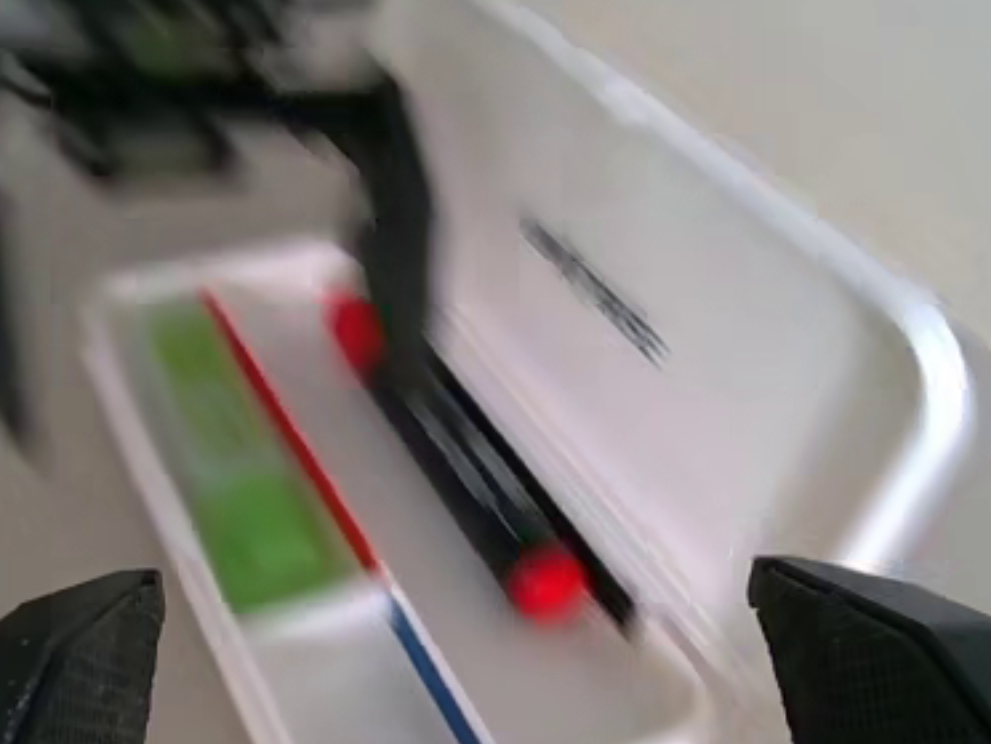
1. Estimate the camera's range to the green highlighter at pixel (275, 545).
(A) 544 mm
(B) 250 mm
(B)
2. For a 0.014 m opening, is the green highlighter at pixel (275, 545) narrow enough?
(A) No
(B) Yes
(A)
